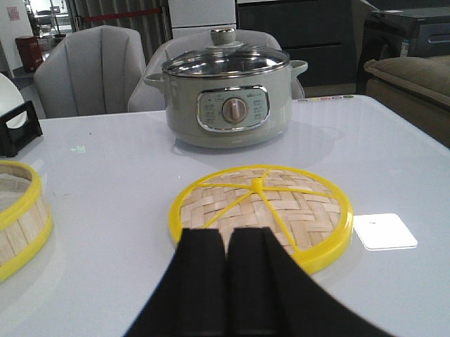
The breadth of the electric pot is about twenty-six centimetres.
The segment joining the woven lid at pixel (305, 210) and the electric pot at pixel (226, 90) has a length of twenty-five centimetres.
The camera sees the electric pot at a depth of fifty-six centimetres.
